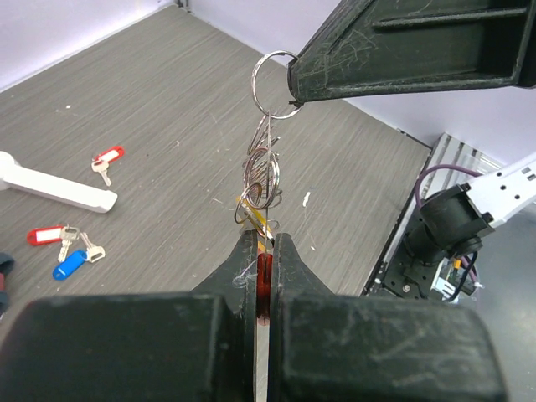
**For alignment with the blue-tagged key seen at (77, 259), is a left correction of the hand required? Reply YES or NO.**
YES

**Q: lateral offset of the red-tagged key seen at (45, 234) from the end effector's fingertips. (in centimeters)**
The left/right displacement of the red-tagged key seen at (45, 234) relative to the tool tip is 30.7 centimeters left.

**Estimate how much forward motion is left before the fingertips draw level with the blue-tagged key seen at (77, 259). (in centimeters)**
The fingertips would come level with the blue-tagged key seen at (77, 259) after a forward move of 13.9 centimeters.

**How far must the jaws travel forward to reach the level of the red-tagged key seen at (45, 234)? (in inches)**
The axial distance from the jaws to the red-tagged key seen at (45, 234) is 6.6 inches.

